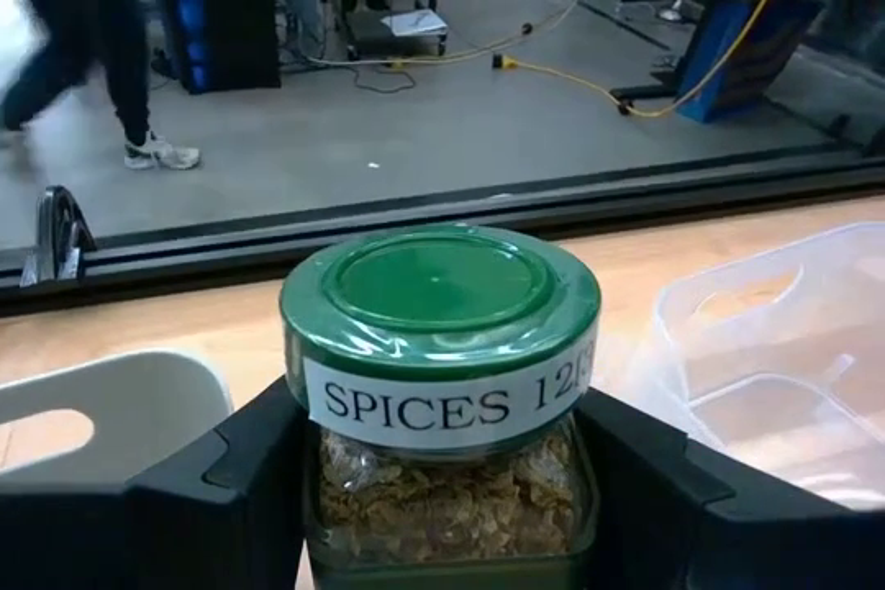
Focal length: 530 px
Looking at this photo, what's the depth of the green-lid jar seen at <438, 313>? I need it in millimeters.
72 mm

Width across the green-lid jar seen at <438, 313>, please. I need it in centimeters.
4.1 cm

